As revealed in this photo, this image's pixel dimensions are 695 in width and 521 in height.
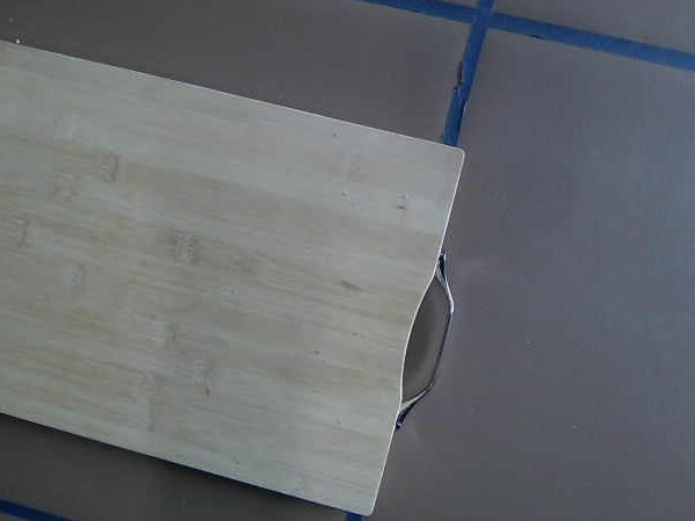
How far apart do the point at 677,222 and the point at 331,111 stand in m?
0.231

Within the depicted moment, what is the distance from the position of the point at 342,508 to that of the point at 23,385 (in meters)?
0.230

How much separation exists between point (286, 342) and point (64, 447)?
0.174 m

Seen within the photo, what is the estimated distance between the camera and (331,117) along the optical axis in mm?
346

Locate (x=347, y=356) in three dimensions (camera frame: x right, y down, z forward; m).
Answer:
(0.000, 0.062, 0.346)

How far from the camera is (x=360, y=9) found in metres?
0.347

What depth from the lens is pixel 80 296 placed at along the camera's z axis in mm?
354

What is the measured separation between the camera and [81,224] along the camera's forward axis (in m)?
0.352

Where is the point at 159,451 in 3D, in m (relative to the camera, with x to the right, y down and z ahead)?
(-0.125, 0.127, 0.357)

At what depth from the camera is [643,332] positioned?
0.346 metres

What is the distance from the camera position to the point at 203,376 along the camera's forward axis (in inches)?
13.84

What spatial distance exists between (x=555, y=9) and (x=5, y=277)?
40.0 centimetres

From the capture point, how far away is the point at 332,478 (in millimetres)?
351

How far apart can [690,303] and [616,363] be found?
0.060 metres

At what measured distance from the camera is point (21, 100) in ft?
1.161

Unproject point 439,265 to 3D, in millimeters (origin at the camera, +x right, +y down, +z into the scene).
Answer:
(59, 3, 347)

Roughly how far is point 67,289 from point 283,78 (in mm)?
200

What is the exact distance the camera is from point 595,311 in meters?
0.347
